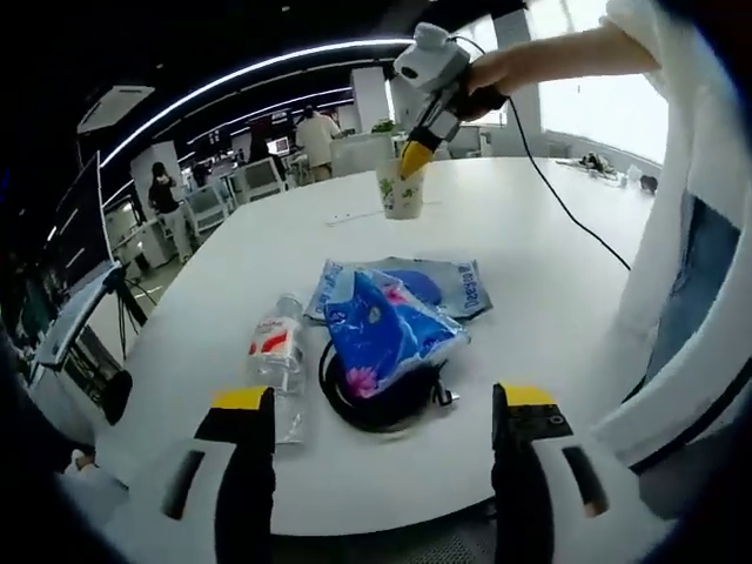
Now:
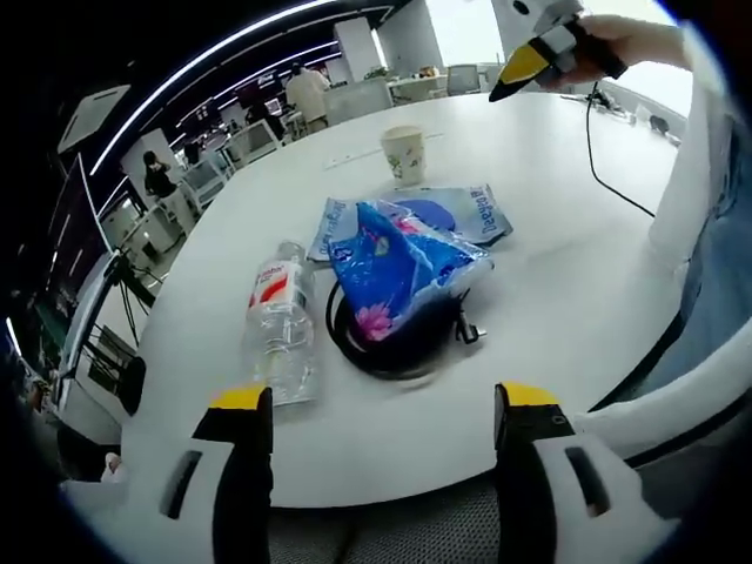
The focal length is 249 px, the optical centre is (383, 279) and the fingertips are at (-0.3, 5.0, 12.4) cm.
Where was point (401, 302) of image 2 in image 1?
[387, 368]
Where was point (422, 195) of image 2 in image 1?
[414, 266]
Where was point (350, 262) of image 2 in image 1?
[344, 325]
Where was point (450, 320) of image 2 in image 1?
[429, 385]
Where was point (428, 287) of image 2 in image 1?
[411, 358]
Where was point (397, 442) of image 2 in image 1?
[378, 484]
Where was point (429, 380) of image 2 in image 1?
[408, 434]
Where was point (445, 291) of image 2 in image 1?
[426, 362]
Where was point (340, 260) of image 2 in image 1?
[334, 321]
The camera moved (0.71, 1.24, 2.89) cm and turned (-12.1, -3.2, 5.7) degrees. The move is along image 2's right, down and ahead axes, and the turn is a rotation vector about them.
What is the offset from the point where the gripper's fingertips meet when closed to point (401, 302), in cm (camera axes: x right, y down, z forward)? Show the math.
In image 1: (387, 368)
Lens distortion: small
Corrected for the turn = (387, 368) rotated by (12.1, 3.2, -5.7) degrees = (406, 311)
Parallax in y = 311 - 302 = 9 px, too small to triangulate
Estimated depth ≈ 16.8 cm
Right of the camera = (x - centre x) × depth / focal length = (401 - 383) × 16.8 / 249 = 1.2 cm
Down from the camera = (y - centre y) × depth / focal length = (302 - 279) × 16.8 / 249 = 1.6 cm
From the fingertips = (right, down, depth) - fingertips = (1.2, 1.6, 16.8) - (-0.3, 5.0, 12.4) = (1.5, -3.4, 4.4) cm
Would the fingertips close on that exact spot? no
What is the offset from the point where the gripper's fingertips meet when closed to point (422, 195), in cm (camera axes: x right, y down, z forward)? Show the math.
In image 1: (414, 266)
Lens distortion: too large to triangulate
Estimated depth ≈ 30.2 cm
Right of the camera ≈ 4.9 cm
Down from the camera ≈ -10.6 cm
From the fingertips = (right, down, depth) - fingertips = (4.9, -10.6, 30.2) - (-0.3, 5.0, 12.4) = (5.2, -15.6, 17.8) cm
Would the fingertips close on that exact spot? no
